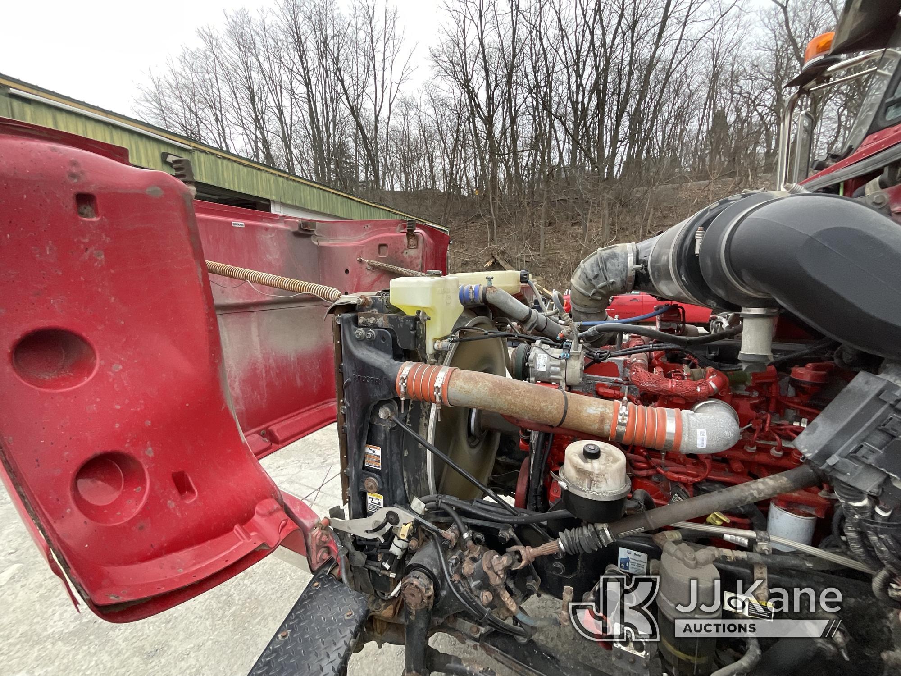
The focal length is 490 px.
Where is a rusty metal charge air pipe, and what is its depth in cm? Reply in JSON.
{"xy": [573, 410], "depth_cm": 96.3}
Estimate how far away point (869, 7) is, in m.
1.140
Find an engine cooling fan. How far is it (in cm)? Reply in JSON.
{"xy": [465, 421], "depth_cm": 144.2}
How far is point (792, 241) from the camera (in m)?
0.752
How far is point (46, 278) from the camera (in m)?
0.808
